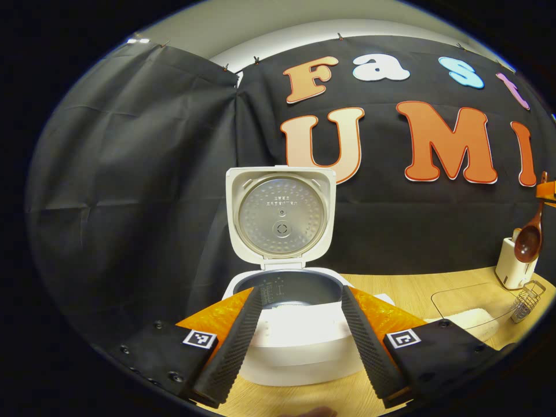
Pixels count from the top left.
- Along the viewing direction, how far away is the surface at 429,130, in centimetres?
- Roughly 38.8 centimetres
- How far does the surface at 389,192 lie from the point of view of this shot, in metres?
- Roughly 0.519 metres
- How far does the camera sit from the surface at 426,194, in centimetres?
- Roughly 44.8 centimetres
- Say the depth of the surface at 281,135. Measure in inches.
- Roughly 30.5 inches
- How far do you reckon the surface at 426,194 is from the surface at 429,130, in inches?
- Roughly 9.7 inches
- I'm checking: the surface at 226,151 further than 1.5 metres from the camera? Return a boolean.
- False
